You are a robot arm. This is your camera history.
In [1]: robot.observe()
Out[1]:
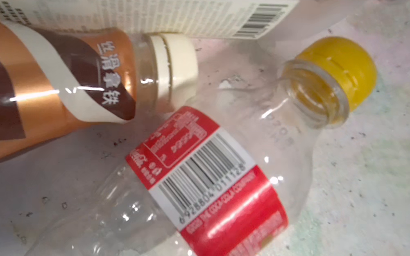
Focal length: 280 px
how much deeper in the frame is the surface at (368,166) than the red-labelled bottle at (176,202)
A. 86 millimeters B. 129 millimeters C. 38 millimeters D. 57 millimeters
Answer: A. 86 millimeters
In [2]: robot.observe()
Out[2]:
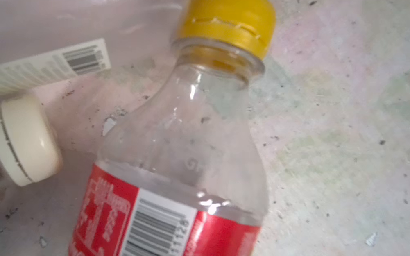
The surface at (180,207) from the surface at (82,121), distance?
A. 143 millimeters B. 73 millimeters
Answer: B. 73 millimeters
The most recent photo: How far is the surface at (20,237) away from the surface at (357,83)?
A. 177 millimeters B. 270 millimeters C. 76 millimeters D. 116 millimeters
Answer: A. 177 millimeters
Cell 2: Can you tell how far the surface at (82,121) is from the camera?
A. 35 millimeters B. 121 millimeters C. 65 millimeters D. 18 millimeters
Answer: B. 121 millimeters
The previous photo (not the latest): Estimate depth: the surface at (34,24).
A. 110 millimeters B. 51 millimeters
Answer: A. 110 millimeters
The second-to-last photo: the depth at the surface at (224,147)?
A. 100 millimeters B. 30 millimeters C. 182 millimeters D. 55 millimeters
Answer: A. 100 millimeters
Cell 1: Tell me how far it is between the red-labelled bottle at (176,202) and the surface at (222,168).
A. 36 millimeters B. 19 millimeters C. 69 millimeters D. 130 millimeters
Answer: B. 19 millimeters
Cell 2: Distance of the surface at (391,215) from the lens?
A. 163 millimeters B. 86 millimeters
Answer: A. 163 millimeters
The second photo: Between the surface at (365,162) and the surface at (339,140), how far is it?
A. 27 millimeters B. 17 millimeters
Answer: B. 17 millimeters
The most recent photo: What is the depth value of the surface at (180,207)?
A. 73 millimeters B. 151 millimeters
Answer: A. 73 millimeters
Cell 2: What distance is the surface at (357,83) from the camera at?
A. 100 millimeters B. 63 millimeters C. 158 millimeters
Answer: C. 158 millimeters
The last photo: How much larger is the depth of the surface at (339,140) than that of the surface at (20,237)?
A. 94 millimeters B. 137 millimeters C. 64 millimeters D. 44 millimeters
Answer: D. 44 millimeters
